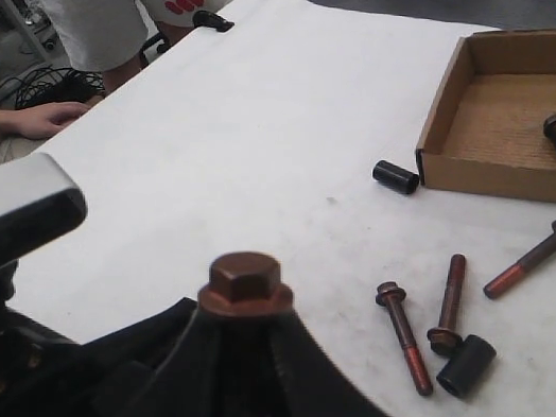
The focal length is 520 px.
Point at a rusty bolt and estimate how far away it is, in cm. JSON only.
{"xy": [244, 288], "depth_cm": 10.7}
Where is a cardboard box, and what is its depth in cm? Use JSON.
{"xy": [485, 145], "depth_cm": 42.2}
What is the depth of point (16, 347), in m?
0.172
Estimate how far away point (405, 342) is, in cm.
32.3
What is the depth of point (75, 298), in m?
0.461
